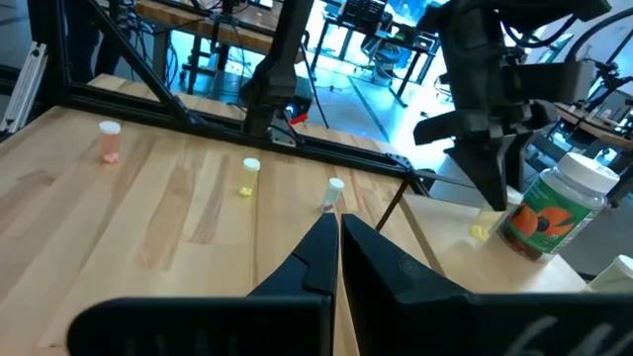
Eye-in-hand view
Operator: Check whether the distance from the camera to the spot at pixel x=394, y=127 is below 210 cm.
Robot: no
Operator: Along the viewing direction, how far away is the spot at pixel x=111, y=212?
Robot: The spot at pixel x=111, y=212 sits about 41.6 cm away.
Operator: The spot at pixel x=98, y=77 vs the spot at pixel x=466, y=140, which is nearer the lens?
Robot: The spot at pixel x=466, y=140 is in front.
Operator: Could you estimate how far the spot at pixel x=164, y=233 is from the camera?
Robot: Roughly 41.4 cm.
